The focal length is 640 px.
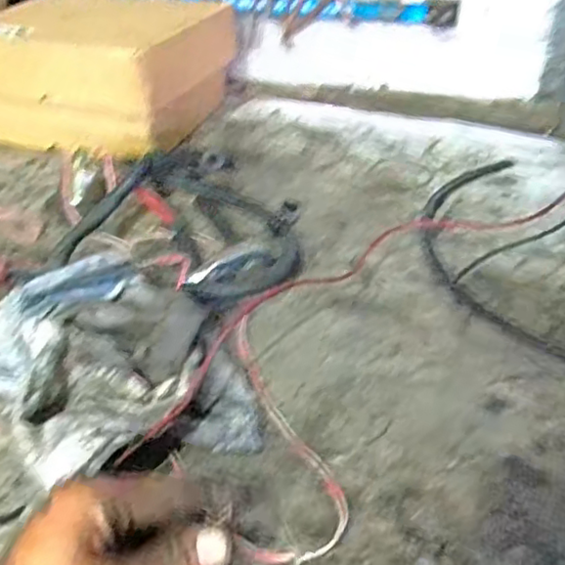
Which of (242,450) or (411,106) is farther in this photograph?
(411,106)

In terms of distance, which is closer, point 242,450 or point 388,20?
point 242,450

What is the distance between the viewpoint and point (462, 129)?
807 mm

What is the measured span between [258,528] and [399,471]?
0.097 metres

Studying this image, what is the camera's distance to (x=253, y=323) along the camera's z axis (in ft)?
1.714

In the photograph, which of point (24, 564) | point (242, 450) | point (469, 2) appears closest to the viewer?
point (24, 564)

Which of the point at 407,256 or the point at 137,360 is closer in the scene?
the point at 137,360

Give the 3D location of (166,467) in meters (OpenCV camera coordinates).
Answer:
(-0.075, 0.119, 0.420)

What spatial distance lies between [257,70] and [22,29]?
1.006ft

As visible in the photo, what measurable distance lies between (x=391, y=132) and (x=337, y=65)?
0.114m

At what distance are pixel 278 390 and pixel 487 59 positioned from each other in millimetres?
519

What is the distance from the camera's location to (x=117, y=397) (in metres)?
0.420

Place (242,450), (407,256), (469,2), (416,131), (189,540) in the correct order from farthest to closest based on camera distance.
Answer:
(416,131) > (469,2) > (407,256) > (242,450) > (189,540)

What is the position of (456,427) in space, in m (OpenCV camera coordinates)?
(0.119, 0.098, 0.448)

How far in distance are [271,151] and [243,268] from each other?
284 mm

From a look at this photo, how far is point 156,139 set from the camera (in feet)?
2.395

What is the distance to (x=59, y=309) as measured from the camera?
18.06 inches

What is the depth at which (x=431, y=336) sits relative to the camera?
51.3 centimetres

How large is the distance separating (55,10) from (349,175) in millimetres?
393

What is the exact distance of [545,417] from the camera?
45.4 centimetres

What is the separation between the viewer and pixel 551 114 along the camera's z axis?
0.780 meters

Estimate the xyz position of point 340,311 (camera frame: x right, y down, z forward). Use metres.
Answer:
(0.049, 0.024, 0.541)

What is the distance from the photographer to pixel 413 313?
534 mm
